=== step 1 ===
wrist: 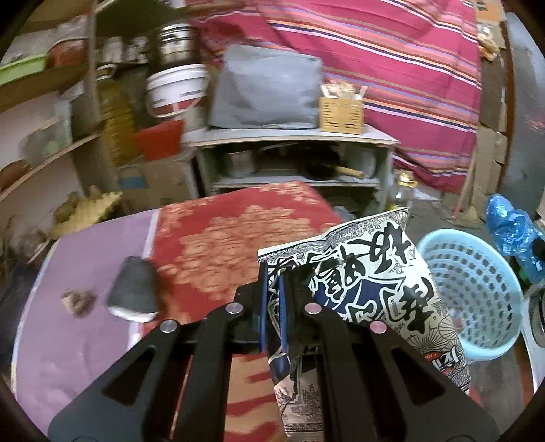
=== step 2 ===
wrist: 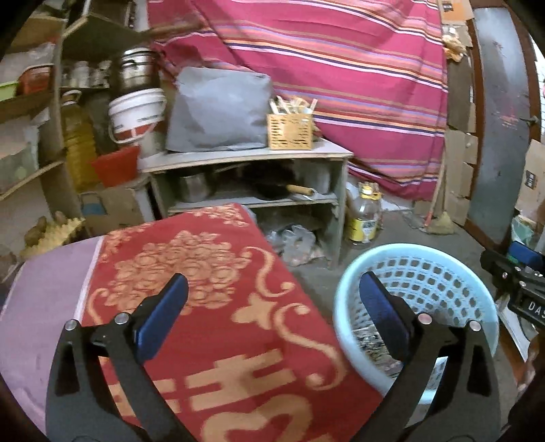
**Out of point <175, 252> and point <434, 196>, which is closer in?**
Point <175, 252>

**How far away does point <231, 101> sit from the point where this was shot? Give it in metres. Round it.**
Roughly 0.67 m

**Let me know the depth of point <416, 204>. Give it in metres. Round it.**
Roughly 1.32 m

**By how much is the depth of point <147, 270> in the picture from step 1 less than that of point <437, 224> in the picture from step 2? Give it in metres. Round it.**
0.90 m

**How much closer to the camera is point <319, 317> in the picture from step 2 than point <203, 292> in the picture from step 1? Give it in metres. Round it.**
0.04 m

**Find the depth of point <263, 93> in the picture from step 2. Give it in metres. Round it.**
Roughly 0.67 m

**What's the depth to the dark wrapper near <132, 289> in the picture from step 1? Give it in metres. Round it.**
Roughly 0.20 m

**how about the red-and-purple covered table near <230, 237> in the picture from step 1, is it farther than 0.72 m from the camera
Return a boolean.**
False

